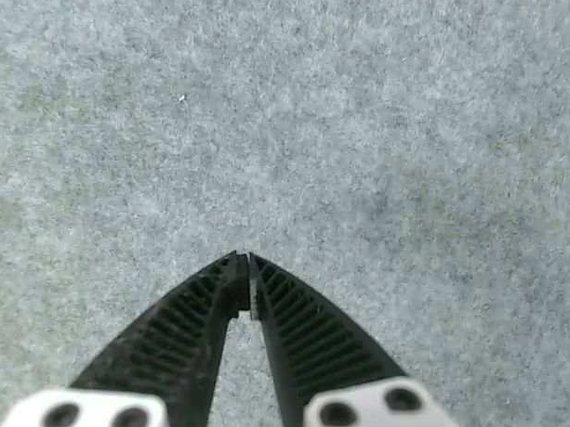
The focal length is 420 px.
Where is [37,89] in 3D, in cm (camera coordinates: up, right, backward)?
(6.1, -12.2, -20.5)

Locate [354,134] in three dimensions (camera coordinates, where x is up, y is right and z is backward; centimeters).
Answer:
(4.1, 3.6, -22.0)

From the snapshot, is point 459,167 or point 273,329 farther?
point 459,167

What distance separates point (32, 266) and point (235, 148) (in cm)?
12.0

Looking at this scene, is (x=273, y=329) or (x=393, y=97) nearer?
(x=273, y=329)

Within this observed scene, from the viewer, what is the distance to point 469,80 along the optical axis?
0.222 meters

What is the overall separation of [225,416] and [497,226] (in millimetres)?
179

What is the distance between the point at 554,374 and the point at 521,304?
0.048 meters

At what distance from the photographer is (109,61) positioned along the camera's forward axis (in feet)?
0.678

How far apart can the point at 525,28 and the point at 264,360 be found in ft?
0.730

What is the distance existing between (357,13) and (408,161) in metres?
0.080

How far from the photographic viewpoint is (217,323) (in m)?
0.108

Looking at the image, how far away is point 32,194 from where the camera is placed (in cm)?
21.0

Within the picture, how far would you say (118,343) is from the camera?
0.302 feet

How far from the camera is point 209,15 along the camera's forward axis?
0.683ft

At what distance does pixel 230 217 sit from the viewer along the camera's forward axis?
0.219 metres

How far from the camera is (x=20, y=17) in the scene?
20.1 centimetres

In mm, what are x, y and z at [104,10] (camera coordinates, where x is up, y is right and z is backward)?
(99, -88, -204)

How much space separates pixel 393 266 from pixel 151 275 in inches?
5.06

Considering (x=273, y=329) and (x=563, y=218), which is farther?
(x=563, y=218)

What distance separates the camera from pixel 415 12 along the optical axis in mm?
216
